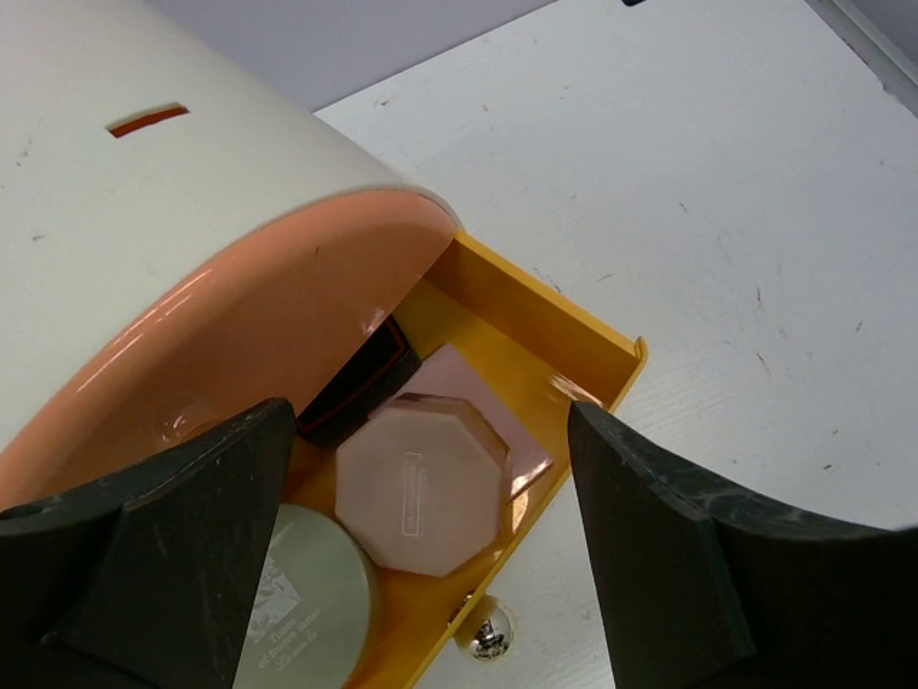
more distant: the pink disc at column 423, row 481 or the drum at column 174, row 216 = The pink disc.
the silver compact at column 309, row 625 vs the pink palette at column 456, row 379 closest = The silver compact.
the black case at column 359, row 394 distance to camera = 24.4 centimeters.
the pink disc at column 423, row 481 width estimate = 6.9 centimeters.
